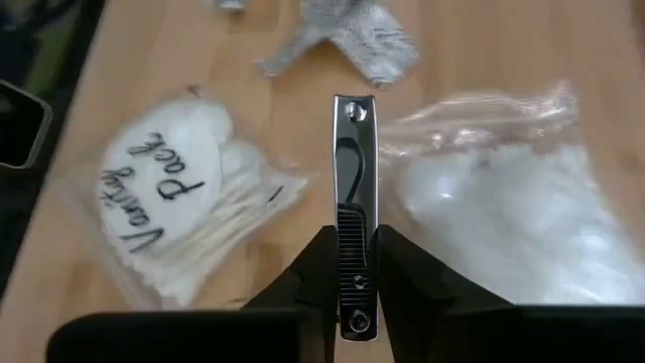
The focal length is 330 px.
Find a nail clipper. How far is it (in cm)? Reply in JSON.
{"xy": [354, 202], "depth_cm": 10.3}
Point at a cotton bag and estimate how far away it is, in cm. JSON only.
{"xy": [524, 211], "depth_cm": 11.5}
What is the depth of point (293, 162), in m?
0.164
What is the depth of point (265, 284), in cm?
14.7
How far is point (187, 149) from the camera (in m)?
0.144
